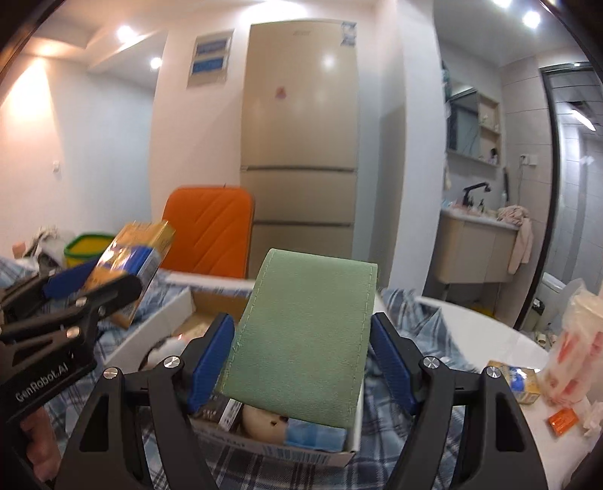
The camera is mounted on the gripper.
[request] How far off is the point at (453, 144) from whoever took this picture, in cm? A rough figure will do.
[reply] 129 cm
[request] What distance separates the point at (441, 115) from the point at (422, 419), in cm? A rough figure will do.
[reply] 133 cm
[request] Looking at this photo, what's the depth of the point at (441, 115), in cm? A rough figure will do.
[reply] 88 cm
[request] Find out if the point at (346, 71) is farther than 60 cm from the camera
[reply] Yes
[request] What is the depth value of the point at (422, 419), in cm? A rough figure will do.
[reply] 5 cm
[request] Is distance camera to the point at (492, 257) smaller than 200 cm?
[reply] Yes
